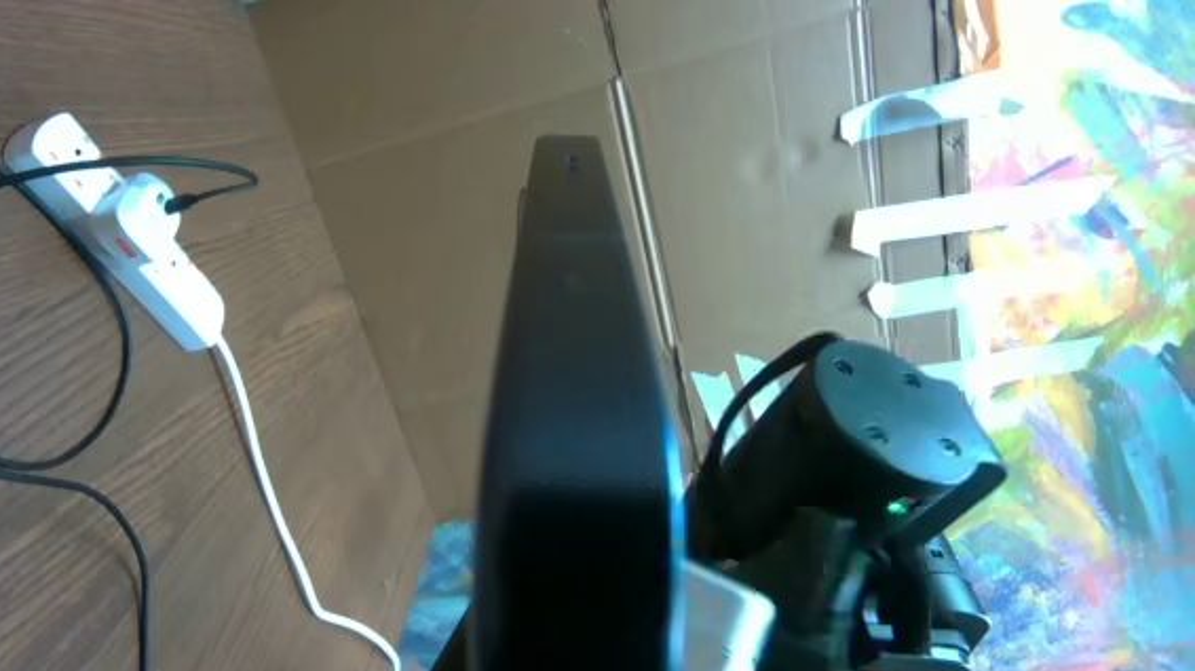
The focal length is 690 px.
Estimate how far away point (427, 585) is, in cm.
102.4
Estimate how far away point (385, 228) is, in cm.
97.6
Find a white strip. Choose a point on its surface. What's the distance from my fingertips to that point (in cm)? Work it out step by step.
Where the fingertips would meet: pixel (514, 623), depth ≈ 9.5 cm
White strip: pixel (999, 207), depth ≈ 92.4 cm
Forward = object depth - fingertip depth = 92.4 - 9.5 = 82.9 cm
Right of the fingertips ≈ 65.1 cm
Down from the fingertips ≈ -26.9 cm
Straight-line distance = √(forward² + right² + down²) = √(82.9² + 65.1² + (-26.9)²) = 108.8 cm
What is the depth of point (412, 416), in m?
1.092
